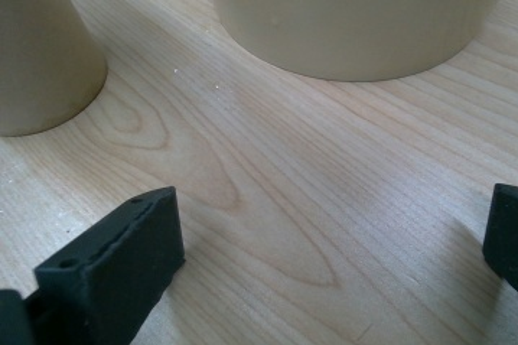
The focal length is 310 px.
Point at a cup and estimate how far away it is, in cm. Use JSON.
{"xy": [341, 39], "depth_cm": 10.9}
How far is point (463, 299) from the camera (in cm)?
9.0
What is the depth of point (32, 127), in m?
0.113
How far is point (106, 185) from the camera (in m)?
0.106
